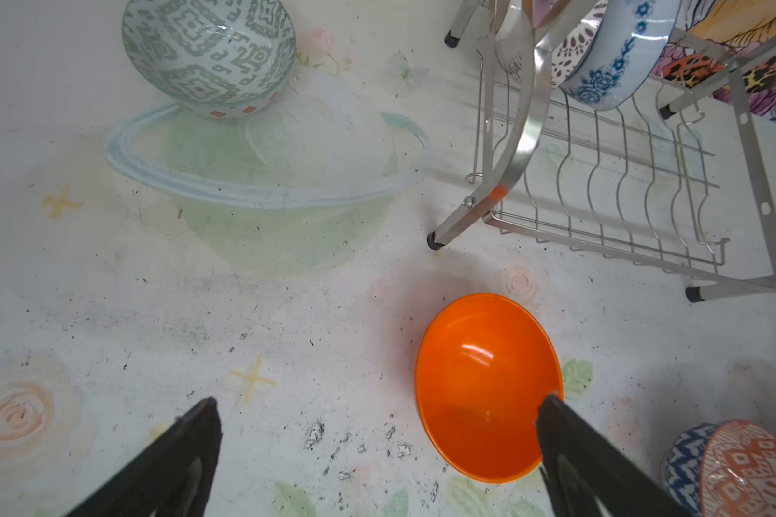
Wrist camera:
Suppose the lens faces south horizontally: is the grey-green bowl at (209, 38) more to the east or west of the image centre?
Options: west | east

east

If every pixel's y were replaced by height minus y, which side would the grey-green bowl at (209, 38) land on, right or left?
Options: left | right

left

